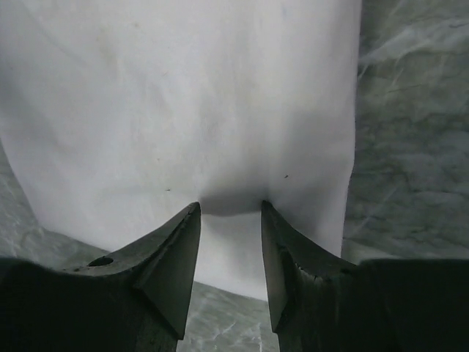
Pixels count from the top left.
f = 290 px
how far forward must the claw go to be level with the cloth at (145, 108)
about 1.3 in
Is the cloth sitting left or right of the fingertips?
left
